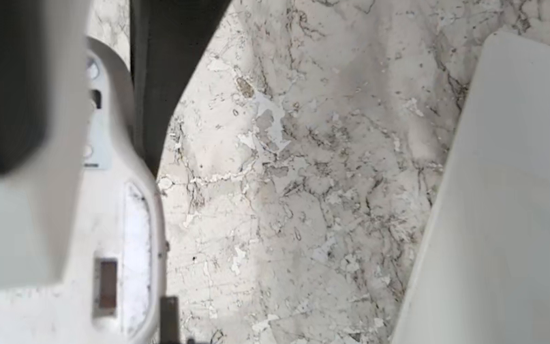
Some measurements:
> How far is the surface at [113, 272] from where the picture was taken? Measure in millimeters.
~120 mm.
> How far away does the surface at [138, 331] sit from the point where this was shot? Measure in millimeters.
~124 mm.
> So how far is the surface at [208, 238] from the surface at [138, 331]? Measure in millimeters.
~223 mm.
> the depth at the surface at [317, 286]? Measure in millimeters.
~347 mm.
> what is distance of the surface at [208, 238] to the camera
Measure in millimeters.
~346 mm.
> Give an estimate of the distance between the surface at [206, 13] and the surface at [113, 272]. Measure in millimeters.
~69 mm.
